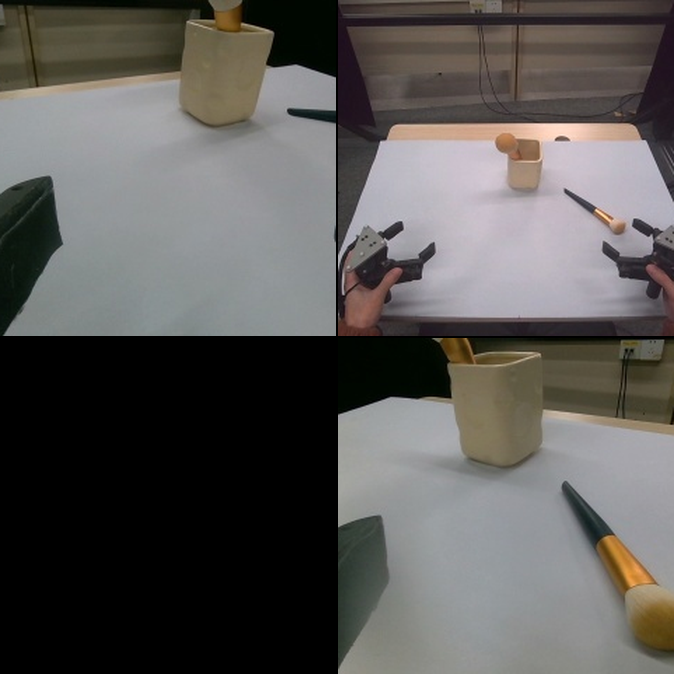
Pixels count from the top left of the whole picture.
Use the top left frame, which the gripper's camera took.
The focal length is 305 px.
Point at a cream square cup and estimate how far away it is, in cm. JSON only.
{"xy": [224, 70], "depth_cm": 32.8}
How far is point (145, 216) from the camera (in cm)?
22.9
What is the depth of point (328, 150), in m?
0.344
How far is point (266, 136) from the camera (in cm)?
36.4
